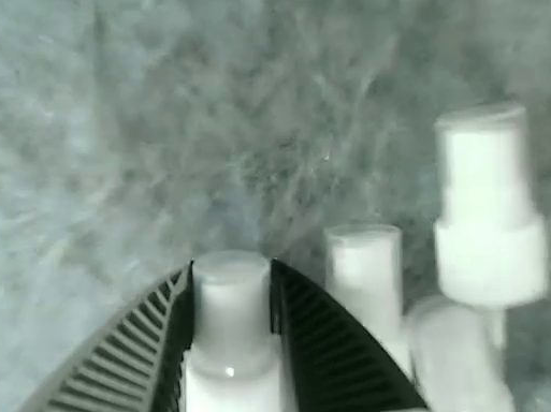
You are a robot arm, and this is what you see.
Prompt: what depth is the spot at (464,109) at
Round it. Reply in plain English.
Response: The range from the camera to the spot at (464,109) is 5 inches.

Prompt: Estimate depth: the spot at (358,207). Round it. Reply in plain English.
Response: The depth of the spot at (358,207) is 5 inches.

Prompt: Ranking the spot at (337,369) and the spot at (289,283) by distance from the camera, which comes out farther? Reply in plain English.
Response: Comparing how far the spot at (337,369) and the spot at (289,283) are from the camera, the farther is the spot at (289,283).

